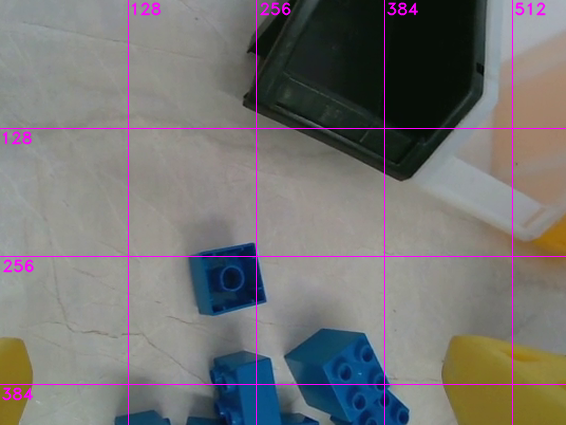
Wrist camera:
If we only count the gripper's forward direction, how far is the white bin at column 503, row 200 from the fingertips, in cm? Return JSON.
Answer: {"value_cm": 18.3}
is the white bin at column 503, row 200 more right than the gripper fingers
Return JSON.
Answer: {"value": true}
